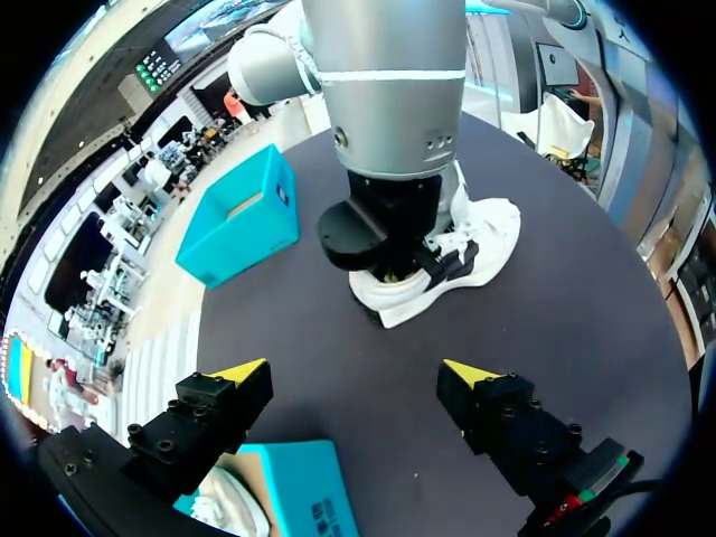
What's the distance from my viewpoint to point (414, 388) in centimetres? 27.8cm
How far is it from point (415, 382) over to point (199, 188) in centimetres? 594.7cm
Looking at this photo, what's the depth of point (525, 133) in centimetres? 101.2cm
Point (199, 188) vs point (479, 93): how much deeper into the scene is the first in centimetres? 203.1cm
